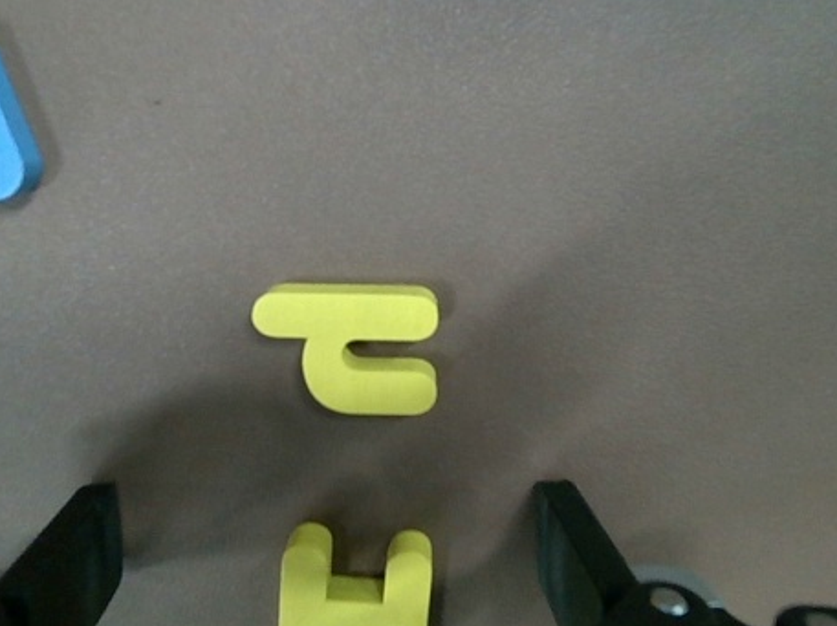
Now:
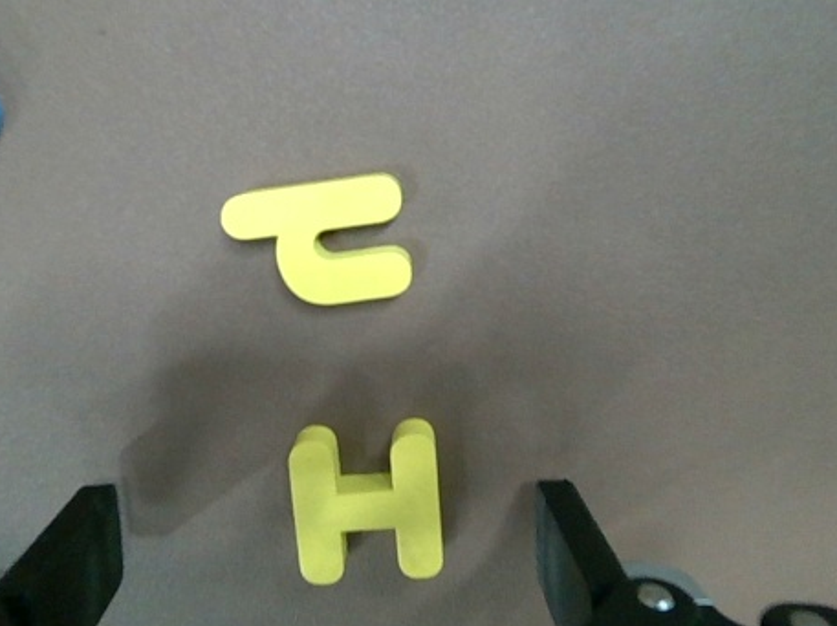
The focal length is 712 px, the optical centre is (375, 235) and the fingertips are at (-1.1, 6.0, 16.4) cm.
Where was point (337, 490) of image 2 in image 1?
[326, 598]
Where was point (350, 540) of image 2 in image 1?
out of view
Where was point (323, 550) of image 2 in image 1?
out of view
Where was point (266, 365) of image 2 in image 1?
[272, 455]
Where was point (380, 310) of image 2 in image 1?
[397, 421]
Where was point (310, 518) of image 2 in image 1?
[295, 622]
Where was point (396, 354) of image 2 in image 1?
[406, 463]
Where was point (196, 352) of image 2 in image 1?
[204, 434]
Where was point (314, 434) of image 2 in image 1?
[311, 536]
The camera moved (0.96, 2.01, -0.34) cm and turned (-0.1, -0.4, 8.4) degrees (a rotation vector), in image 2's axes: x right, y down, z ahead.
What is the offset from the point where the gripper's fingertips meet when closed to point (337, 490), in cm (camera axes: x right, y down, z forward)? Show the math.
Same point in image 1: (326, 598)
Lens distortion: small
Without the rotation = (326, 598) rotated by (0.1, 0.4, -8.4) degrees = (384, 599)
Disparity in y = 599 - 490 = 109 px
Pixels from centre = 599 - 235 = 364 px
Depth = (focal length * move down - pixels from centre * move ahead) / disparity = (712 * 2.01 - 364 * (-0.34)) / 109 = (1431.12 - (-123.76)) / 109 = 1554.88 / 109 = 14.3 cm
Right of the camera = (x - centre x) * depth / focal length = (337 - 375) * 14.3 / 712 = -0.8 cm
Down from the camera = (y - centre y) * depth / focal length = (490 - 235) * 14.3 / 712 = 5.1 cm
Offset = (right, down, depth) - fingertips = (-0.8, 5.1, 14.3) - (-1.1, 6.0, 16.4) = (0.3, -0.9, -2.1) cm
Is that point where the fingertips would close? maybe
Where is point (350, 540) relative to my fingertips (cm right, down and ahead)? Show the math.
Same point in image 1: out of view, so can't triangulate
Depth by eye ≈ 15.3 cm
Right of the camera = (x - centre x) * depth / focal length = (350 - 375) * 15.3 / 712 = -0.5 cm
Down from the camera = (y - centre y) * depth / focal length = (540 - 235) * 15.3 / 712 = 6.6 cm
Offset = (right, down, depth) - fingertips = (-0.5, 6.6, 15.3) - (-1.1, 6.0, 16.4) = (0.6, 0.6, -1.1) cm
Is that point where the fingertips would close? yes
